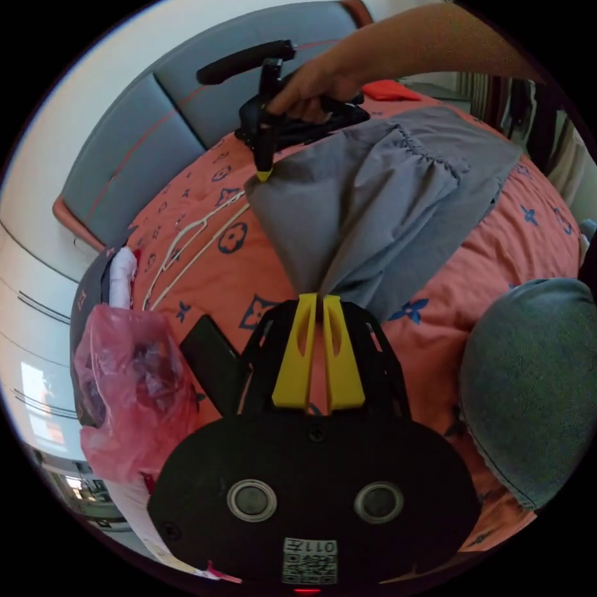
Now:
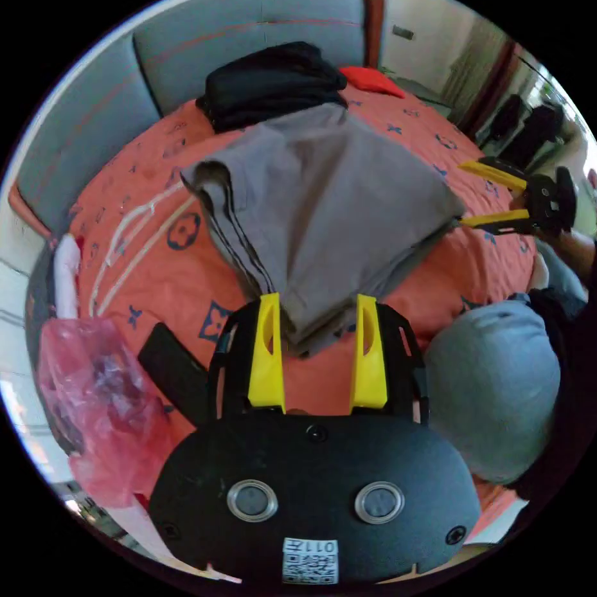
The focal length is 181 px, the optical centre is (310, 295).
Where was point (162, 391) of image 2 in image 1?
[196, 377]
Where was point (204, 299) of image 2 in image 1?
[247, 293]
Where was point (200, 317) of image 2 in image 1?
[242, 309]
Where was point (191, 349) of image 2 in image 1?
[230, 338]
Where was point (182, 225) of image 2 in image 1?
[231, 233]
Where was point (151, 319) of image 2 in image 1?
[198, 313]
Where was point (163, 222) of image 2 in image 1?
[215, 232]
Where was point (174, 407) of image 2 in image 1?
[205, 395]
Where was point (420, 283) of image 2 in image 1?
[463, 269]
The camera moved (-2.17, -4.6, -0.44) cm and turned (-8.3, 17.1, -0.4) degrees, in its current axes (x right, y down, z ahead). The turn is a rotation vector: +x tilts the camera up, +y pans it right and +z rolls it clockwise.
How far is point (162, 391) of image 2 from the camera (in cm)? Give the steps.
Same point in image 1: (196, 377)
Lens distortion: too large to triangulate
Estimated depth ~ 19.7 cm
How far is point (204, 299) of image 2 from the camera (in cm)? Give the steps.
Same point in image 1: (247, 293)
Lens distortion: too large to triangulate
Estimated depth ~ 22.9 cm
